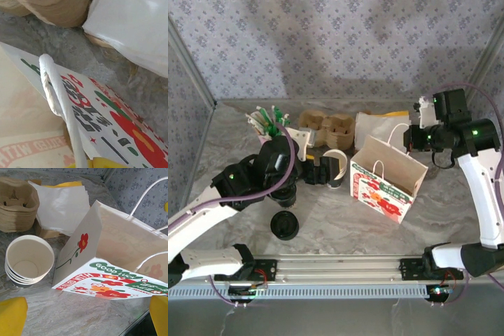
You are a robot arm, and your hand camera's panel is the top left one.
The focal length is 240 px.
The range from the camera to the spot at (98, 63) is 43 centimeters.
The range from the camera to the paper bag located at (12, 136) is 24 centimeters.
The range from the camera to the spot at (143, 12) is 37 centimeters.
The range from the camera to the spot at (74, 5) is 36 centimeters.
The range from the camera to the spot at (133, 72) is 41 centimeters.
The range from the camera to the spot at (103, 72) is 43 centimeters.
